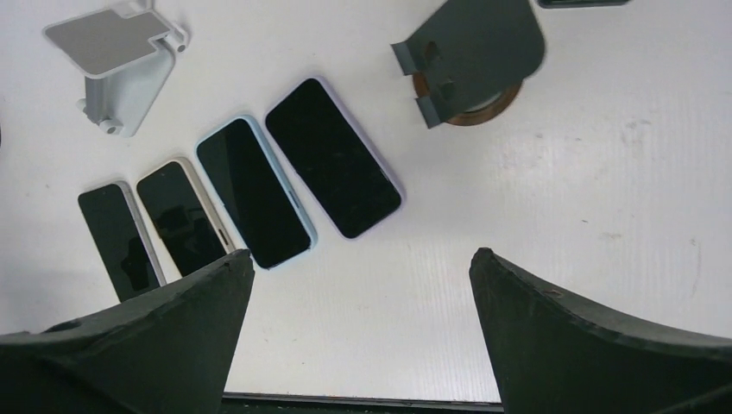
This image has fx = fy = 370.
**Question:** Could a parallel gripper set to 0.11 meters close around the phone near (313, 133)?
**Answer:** Yes.

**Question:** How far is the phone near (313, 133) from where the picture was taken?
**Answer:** 0.351 meters.

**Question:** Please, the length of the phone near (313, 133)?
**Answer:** 0.146 meters.

